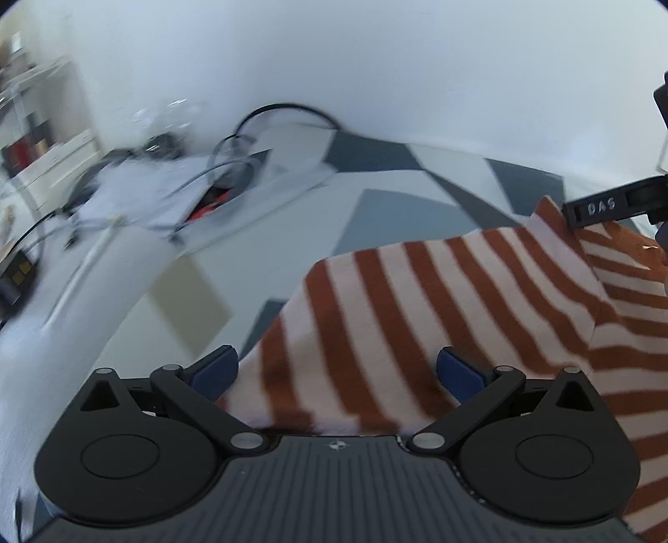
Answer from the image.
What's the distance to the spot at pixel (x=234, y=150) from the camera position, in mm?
Depth: 352 millimetres.
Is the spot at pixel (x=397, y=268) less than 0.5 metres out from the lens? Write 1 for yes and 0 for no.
1
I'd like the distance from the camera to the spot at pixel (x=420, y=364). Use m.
Somewhere near 0.153 metres.
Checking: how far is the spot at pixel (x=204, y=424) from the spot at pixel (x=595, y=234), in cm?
roughly 32.7 centimetres
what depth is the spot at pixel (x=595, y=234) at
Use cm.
It's 21.8 centimetres away.
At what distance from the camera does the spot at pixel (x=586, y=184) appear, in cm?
I'd say 29.9 centimetres.
